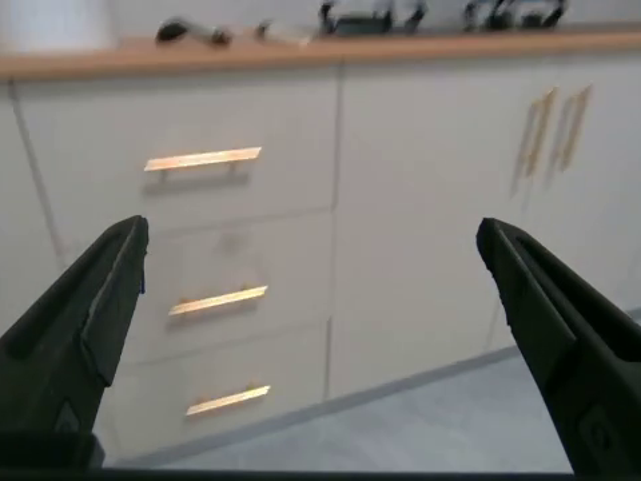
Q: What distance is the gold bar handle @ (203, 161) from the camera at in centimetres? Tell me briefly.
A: The depth of the gold bar handle @ (203, 161) is 59 centimeters.
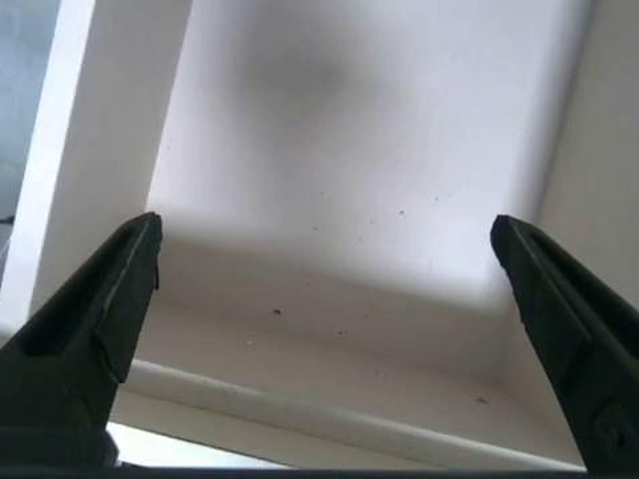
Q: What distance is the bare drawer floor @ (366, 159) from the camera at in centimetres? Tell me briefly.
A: The depth of the bare drawer floor @ (366, 159) is 37 centimeters.
